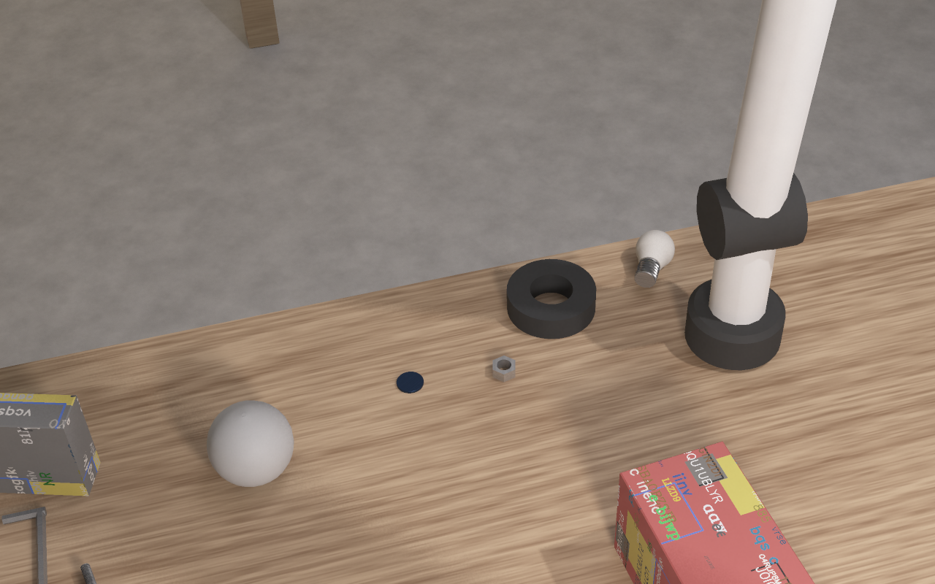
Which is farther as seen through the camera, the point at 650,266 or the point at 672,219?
the point at 672,219

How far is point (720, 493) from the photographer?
2.508 feet

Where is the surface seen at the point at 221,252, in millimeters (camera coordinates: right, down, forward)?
(-374, -59, 2000)

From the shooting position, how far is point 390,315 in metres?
0.99

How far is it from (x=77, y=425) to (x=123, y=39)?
172.8cm

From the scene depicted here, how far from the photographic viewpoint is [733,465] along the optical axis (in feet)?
2.56

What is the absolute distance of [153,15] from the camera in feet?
8.19

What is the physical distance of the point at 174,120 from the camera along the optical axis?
2251 millimetres

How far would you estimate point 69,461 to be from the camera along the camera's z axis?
0.85 m

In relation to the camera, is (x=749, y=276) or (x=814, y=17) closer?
(x=814, y=17)

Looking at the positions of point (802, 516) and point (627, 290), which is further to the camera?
point (627, 290)

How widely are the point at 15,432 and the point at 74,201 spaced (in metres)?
1.33

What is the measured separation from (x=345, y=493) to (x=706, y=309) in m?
0.28

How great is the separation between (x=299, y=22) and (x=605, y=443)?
1729 mm

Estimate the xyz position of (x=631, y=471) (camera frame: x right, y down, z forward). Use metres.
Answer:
(0.097, 0.106, 0.778)

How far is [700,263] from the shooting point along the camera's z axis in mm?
1019

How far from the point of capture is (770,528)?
2.447ft
